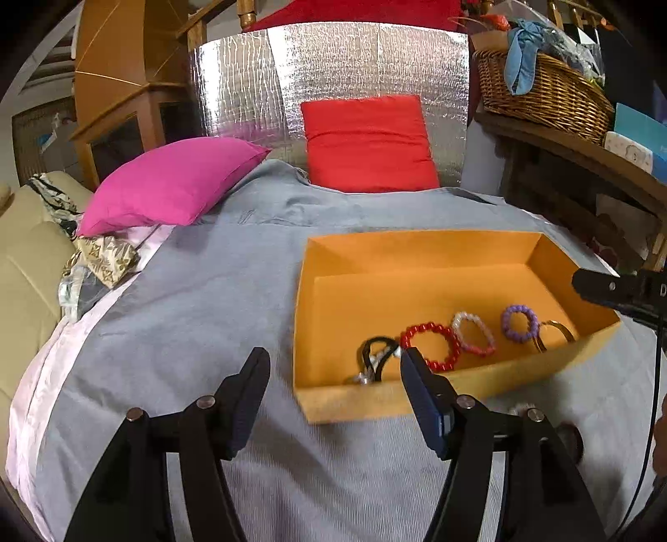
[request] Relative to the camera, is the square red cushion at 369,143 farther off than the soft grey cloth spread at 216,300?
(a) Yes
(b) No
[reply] a
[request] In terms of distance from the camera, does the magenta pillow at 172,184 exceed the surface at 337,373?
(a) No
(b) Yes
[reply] b
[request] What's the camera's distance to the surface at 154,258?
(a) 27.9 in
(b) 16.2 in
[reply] b
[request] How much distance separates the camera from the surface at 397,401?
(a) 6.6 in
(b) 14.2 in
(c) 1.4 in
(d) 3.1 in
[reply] a
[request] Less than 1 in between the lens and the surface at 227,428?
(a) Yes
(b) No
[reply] b
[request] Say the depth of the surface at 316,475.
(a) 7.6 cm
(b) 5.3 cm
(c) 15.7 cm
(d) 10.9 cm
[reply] c
